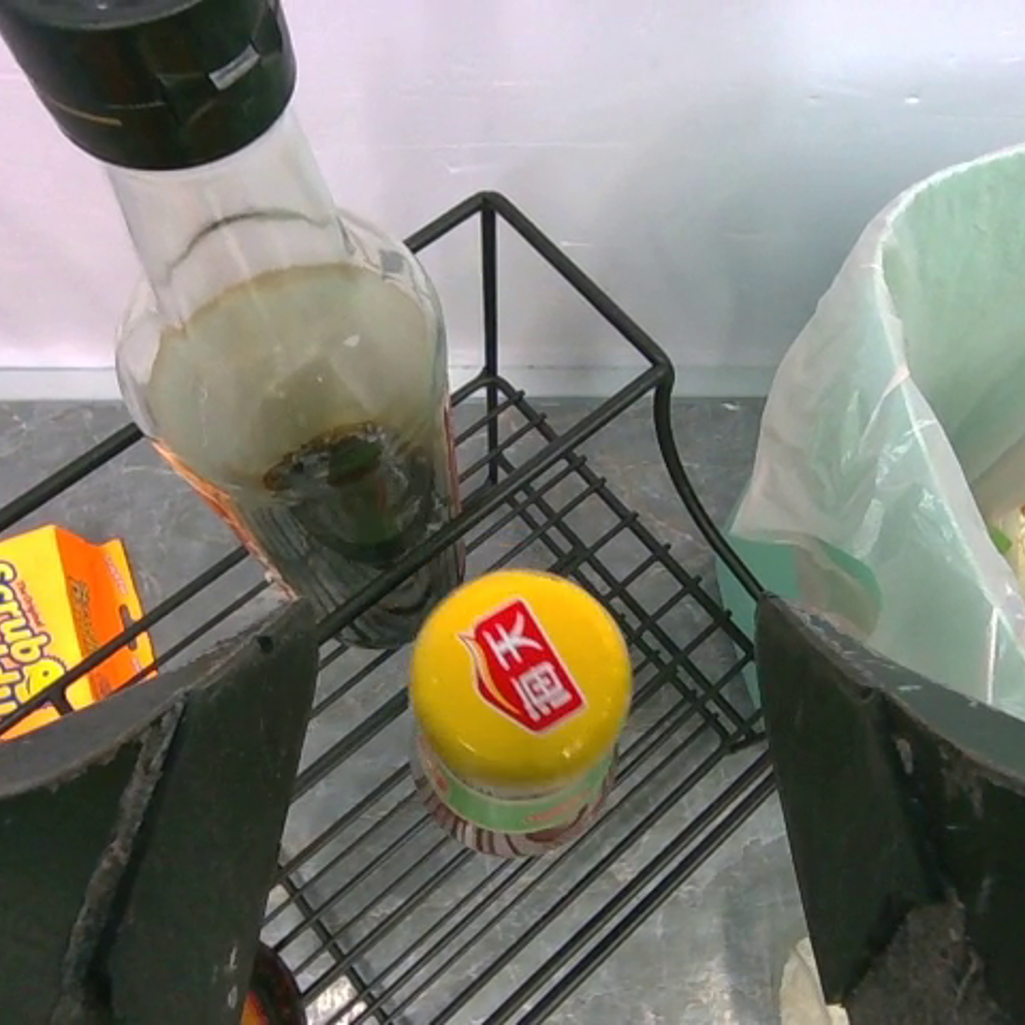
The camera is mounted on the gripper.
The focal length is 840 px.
Placing cropped thumbnails of the small yellow-labelled bottle at column 522, row 673 and the sauce bottle at column 285, row 357 side by side in their original left-to-right order, which would be at the left end, the sauce bottle at column 285, row 357 or the small yellow-labelled bottle at column 522, row 673?

the sauce bottle

In top-left-origin pixel coordinates, is the y of the small yellow-labelled bottle at column 522, row 673 minus the y of the sauce bottle at column 285, row 357 positive or negative?

positive

Would a gripper entering from the left border of the photo reach the sauce bottle at column 285, row 357 sooner than one entering from the right border?

yes

